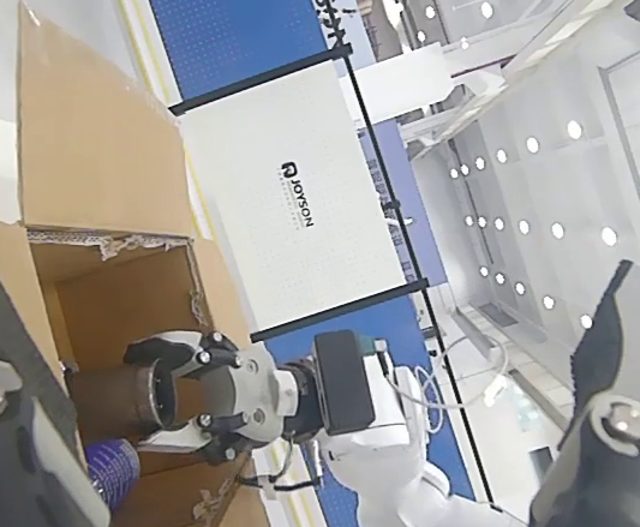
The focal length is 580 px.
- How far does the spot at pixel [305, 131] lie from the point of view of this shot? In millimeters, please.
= 3182
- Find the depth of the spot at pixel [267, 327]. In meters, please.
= 3.426
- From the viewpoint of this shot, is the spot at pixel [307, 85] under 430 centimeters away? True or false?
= true
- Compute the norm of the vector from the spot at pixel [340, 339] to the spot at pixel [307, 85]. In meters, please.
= 2.930
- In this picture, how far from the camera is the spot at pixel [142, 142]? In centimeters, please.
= 44.9
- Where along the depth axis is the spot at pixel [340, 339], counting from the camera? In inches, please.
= 15.7
